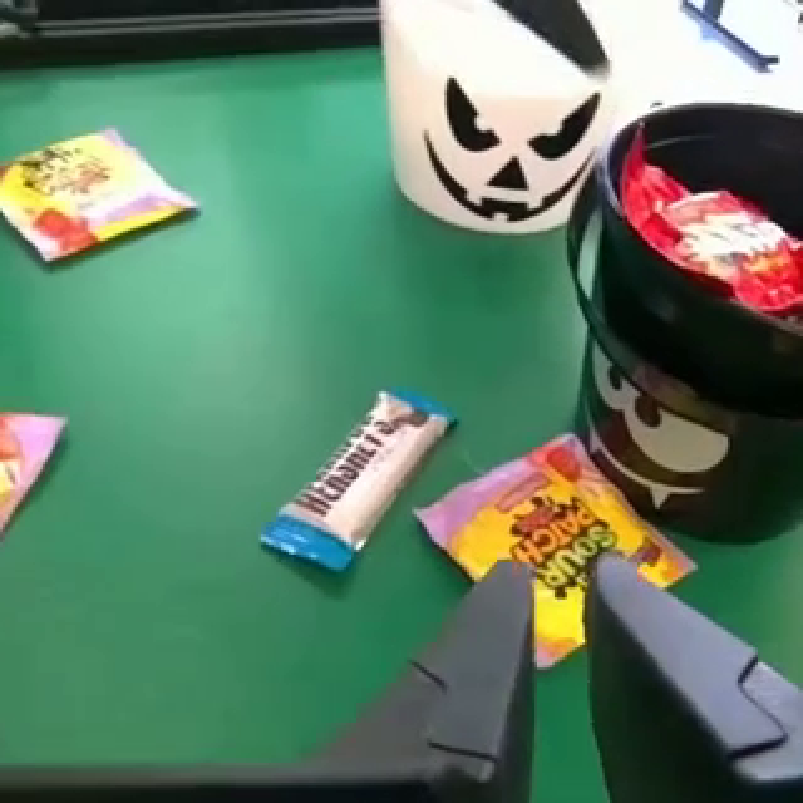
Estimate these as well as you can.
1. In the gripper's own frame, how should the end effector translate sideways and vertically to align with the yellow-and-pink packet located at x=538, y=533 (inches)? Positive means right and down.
(0.2, 3.0)
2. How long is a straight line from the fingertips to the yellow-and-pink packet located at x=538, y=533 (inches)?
7.5
